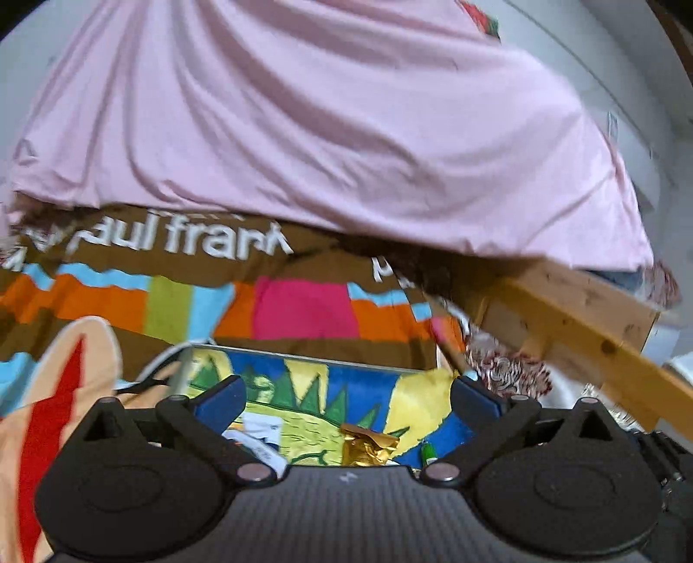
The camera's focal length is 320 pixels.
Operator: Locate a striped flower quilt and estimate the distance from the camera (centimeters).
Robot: This image doesn't seem to have a striped flower quilt in it.
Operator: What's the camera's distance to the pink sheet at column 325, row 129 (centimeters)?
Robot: 50.5 centimetres
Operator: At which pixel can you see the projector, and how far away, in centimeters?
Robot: There isn't a projector in this view.
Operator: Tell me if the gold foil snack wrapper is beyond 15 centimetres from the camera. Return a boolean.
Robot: true
